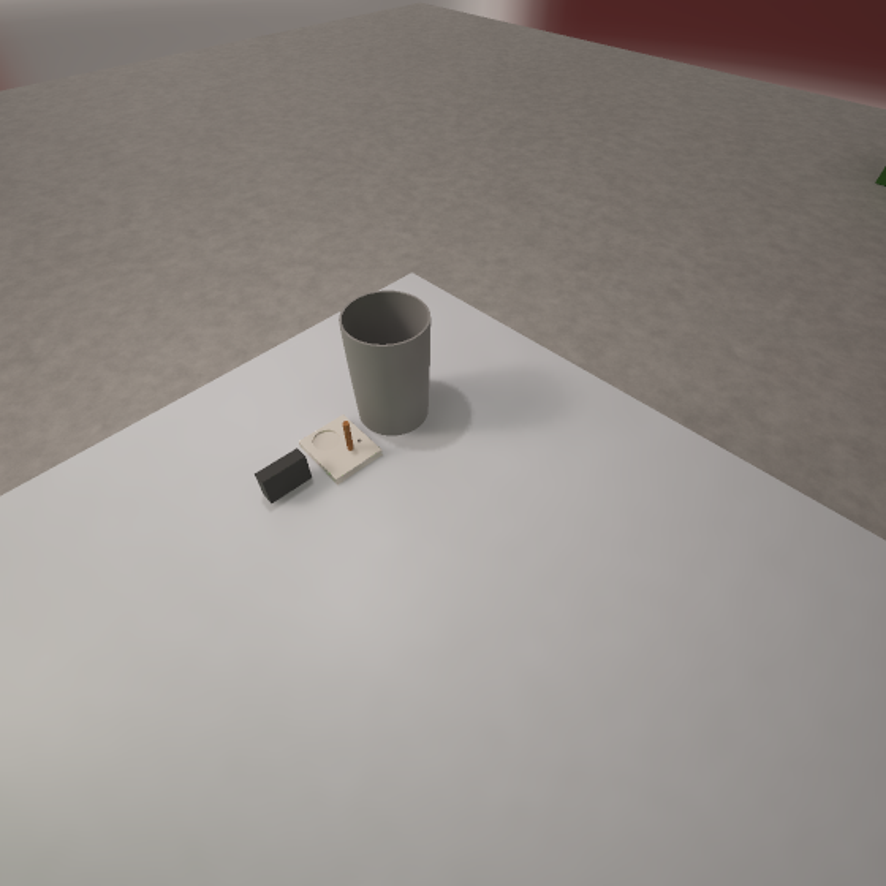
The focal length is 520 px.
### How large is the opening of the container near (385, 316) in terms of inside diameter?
96 millimeters

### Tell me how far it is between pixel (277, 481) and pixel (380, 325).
225 millimeters

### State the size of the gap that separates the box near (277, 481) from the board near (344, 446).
16 millimeters

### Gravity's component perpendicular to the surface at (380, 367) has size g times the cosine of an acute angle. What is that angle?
88°

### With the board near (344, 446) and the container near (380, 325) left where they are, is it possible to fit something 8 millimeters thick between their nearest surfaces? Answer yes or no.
Yes

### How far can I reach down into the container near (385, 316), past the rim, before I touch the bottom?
141 millimeters

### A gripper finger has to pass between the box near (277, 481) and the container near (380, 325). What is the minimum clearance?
94 millimeters

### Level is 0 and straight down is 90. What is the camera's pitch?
50°

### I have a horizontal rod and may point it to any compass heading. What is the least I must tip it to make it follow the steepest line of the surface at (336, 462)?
1°

